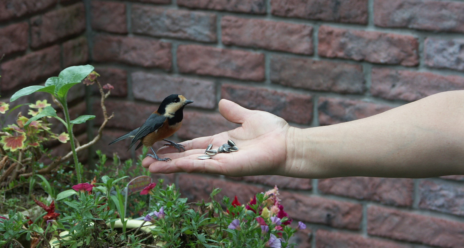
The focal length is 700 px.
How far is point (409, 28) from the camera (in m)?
1.283
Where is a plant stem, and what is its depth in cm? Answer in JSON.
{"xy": [72, 138], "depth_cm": 100.6}
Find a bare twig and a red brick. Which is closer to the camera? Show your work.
Bare twig: pixel (84, 146), depth ≈ 109.0 cm
Red brick: pixel (368, 45), depth ≈ 131.3 cm
Compare the depths: 109.0 < 131.3
Answer: bare twig
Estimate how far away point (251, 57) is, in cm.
138.7
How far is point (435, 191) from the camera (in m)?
1.325
